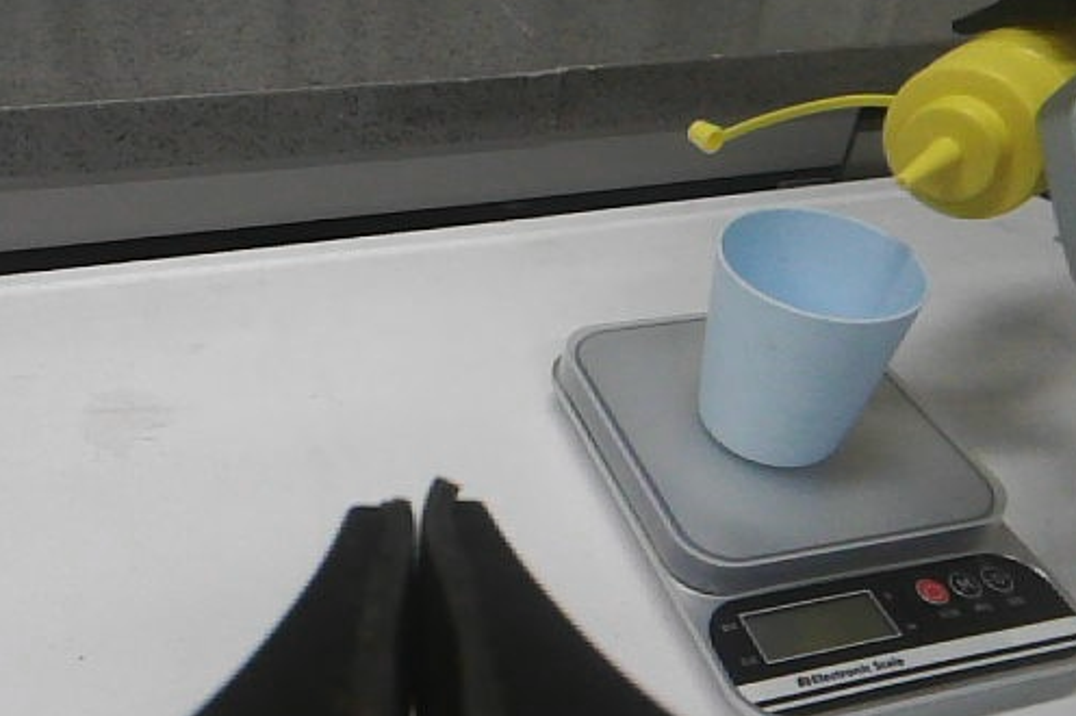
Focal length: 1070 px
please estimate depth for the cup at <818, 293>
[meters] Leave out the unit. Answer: 0.427
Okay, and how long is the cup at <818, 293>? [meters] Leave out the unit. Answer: 0.100
